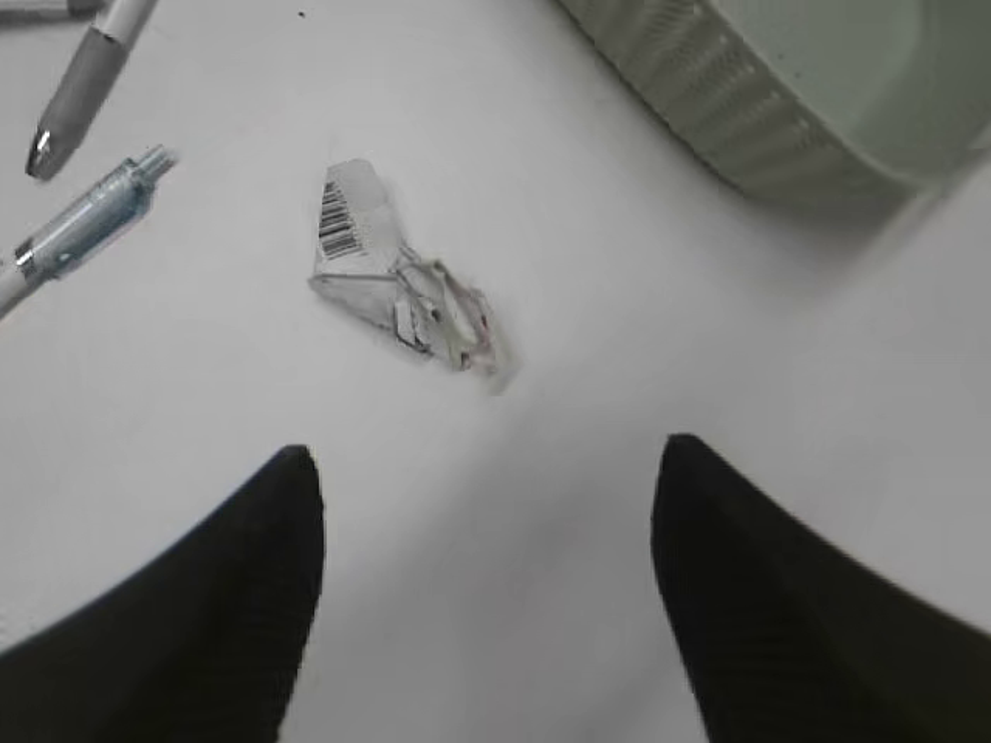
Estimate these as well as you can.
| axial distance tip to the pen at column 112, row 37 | 181 mm. |
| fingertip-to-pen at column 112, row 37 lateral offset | Left by 124 mm. |
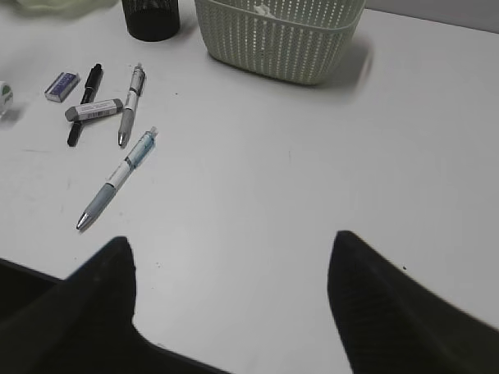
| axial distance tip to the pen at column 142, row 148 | 318 mm. |
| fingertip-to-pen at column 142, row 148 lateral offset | Left by 94 mm. |
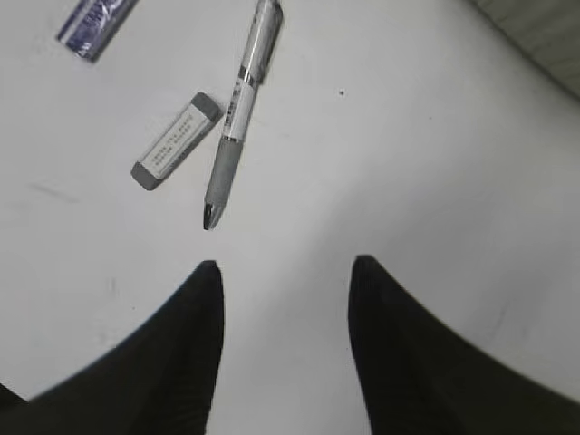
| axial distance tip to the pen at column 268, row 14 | 179 mm. |
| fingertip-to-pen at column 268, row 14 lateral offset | Left by 7 mm. |
